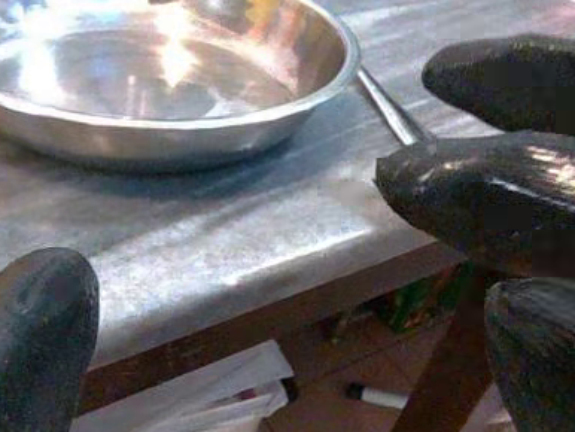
Input: depth of the point at column 523, row 417
Round it. Tell me briefly.
Output: That's 0.09 m.
Input: Work out how far the plate at pixel column 125, row 52 is from the camera's viewpoint. Round it. Tell me briefly.
Output: It's 0.26 m away.
Input: Between the plate at pixel column 125, row 52 and the point at column 18, row 128, what's the distance? Round it. Tell me briefly.
Output: roughly 0.09 m
Input: What's the as-the-crow-flies distance from the point at column 490, row 243 to the point at column 54, row 90? Round it. Tell me briefly.
Output: Close to 0.18 m.
Input: Camera distance of the point at column 54, row 90? Round it. Tell me briefly.
Output: 0.23 m.
